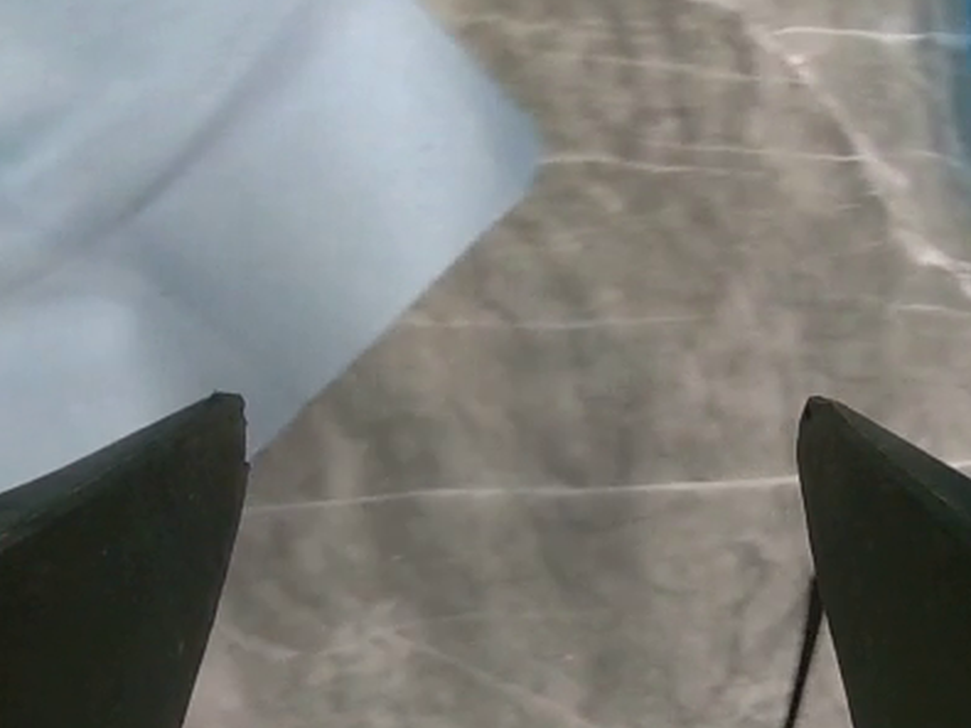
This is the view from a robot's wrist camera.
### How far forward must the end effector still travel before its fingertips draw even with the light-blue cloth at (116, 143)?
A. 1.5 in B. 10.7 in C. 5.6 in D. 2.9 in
A. 1.5 in

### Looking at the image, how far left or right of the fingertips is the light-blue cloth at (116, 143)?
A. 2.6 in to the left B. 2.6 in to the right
A. 2.6 in to the left

